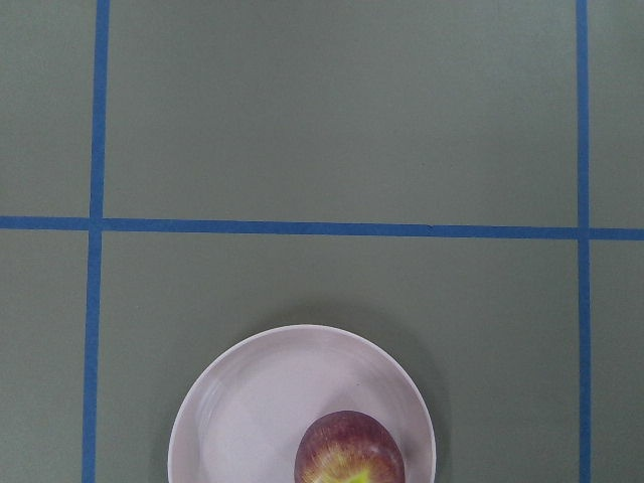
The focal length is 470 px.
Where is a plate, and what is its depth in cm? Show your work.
Pixel: (245, 417)
Opposite edges: (182, 404), (424, 404)
Size in pixels = 424 − 182 = 242 px
True size ≈ 18.1 cm
Distance = focal length × true size ÷ size in pixels = 470 × 18.1 ÷ 242 = 35.2 cm
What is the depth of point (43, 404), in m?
0.362
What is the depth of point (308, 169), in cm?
38.3
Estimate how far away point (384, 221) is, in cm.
38.6
